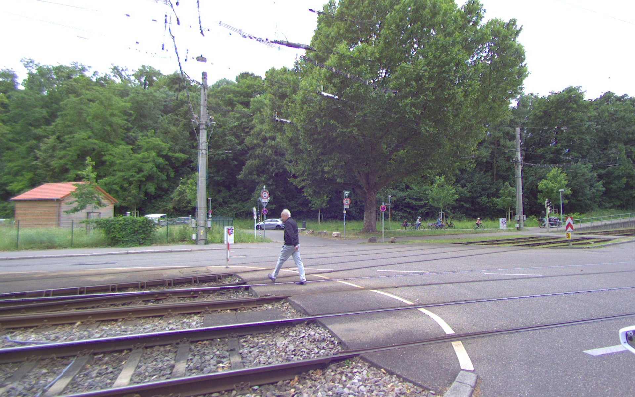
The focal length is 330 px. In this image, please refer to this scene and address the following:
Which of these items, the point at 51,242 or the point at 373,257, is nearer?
the point at 373,257

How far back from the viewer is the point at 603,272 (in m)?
8.91

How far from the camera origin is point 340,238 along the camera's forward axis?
79.6 ft

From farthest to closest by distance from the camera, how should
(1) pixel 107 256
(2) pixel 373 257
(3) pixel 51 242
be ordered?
(3) pixel 51 242 → (1) pixel 107 256 → (2) pixel 373 257

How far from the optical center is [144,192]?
5576 centimetres

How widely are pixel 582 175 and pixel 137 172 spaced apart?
61.7 metres

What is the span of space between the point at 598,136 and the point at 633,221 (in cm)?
1416

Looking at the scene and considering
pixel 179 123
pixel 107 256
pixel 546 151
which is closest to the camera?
pixel 107 256

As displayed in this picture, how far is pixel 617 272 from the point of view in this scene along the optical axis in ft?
28.7

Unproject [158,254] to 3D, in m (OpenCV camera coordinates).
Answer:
(-6.91, 2.21, 13.95)

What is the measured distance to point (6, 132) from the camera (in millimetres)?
63185

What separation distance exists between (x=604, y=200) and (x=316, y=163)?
144ft

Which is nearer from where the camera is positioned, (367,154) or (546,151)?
(367,154)

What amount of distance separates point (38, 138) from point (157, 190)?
2141cm

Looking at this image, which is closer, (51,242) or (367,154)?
(51,242)

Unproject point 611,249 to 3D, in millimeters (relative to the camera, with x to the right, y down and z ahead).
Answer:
(13446, 2140, 15048)

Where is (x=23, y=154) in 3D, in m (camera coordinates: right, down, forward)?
(-52.31, -7.91, 57.56)

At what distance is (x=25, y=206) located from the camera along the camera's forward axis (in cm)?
3092

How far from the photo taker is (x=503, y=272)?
9.00 metres

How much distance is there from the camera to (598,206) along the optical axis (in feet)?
152

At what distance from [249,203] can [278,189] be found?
5.40 meters

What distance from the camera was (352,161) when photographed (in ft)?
90.9

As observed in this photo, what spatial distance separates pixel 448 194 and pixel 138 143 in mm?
50665
